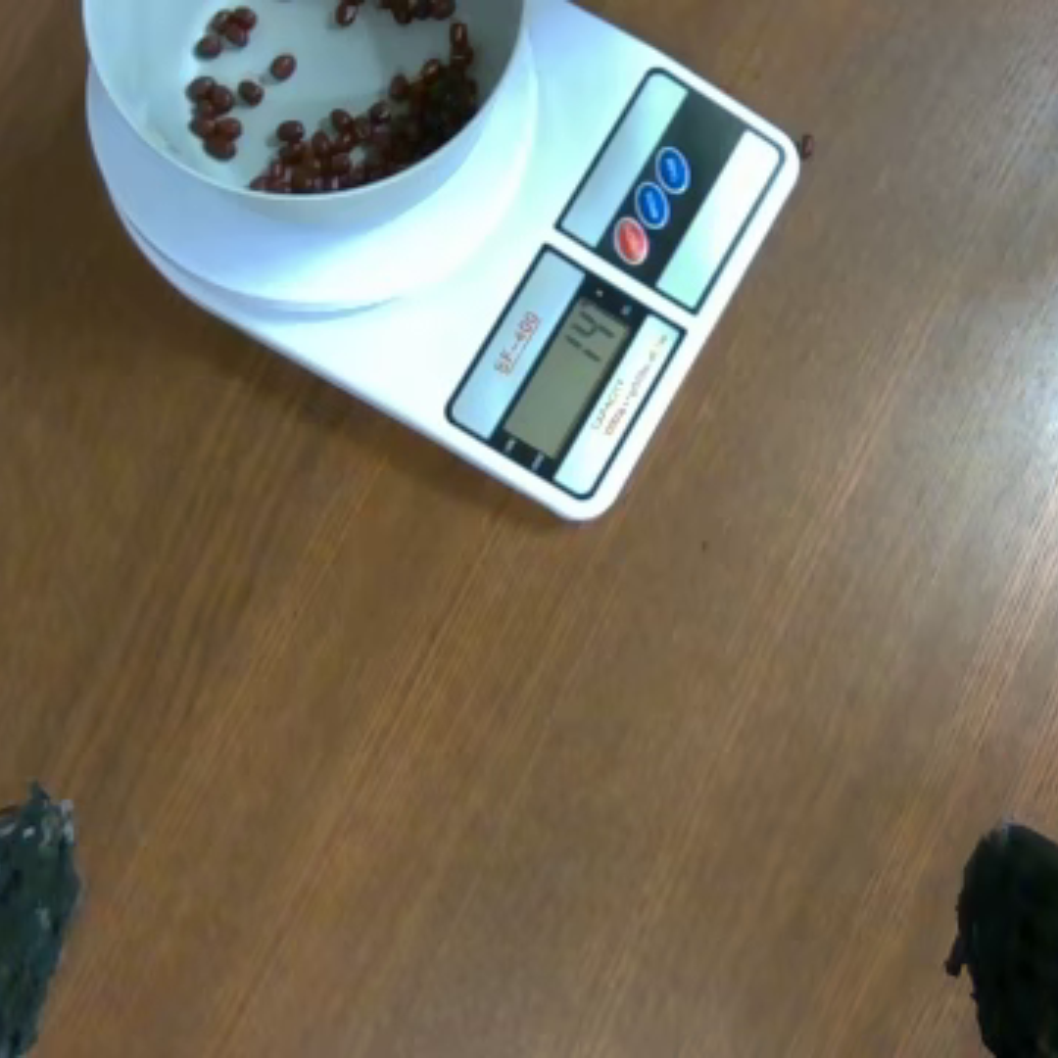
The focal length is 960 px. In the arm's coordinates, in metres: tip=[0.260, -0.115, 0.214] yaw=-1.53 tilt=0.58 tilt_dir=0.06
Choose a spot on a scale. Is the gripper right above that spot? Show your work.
Scale: pixel (509, 310)
Spot straight below the gripper: (540, 718)
Offset right in the picture ≈ -0.011 m
Offset up in the picture ≈ 0.133 m
Picture right, in the arm's axes = (cos(yaw), sin(yaw)) = (cos(-1.53), sin(-1.53)) = (0.041, -0.999)
Picture up, in the arm's axes = (-sin(yaw), cos(yaw)) = (0.999, 0.041)
Move = offset right * picture right + offset up * picture up = -0.011 * (0.041, -0.999) + 0.133 * (0.999, 0.041) = (0.132, 0.016) m
New position = tip + move = (0.260, -0.115) + (0.132, 0.016) = (0.392, -0.099) m
Distance to move = sqrt(0.132^2 + 0.016^2) = 0.133 m
Lined up (within 0.02 m)? 0.133 >= 0.02, so no
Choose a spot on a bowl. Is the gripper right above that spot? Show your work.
Bowl: pixel (327, 48)
Spot straight below the gripper: (540, 718)
Offset right in the picture ≈ -0.067 m
Offset up in the picture ≈ 0.210 m
Picture right, in the arm's axes = (cos(yaw), sin(yaw)) = (cos(-1.53), sin(-1.53)) = (0.041, -0.999)
Picture up, in the arm's axes = (-sin(yaw), cos(yaw)) = (0.999, 0.041)
Move = offset right * picture right + offset up * picture up = -0.067 * (0.041, -0.999) + 0.210 * (0.999, 0.041) = (0.207, 0.076) m
New position = tip + move = (0.260, -0.115) + (0.207, 0.076) = (0.467, -0.039) m
Distance to move = sqrt(0.207^2 + 0.076^2) = 0.221 m
Lined up (within 0.02 m)? 0.221 >= 0.02, so no
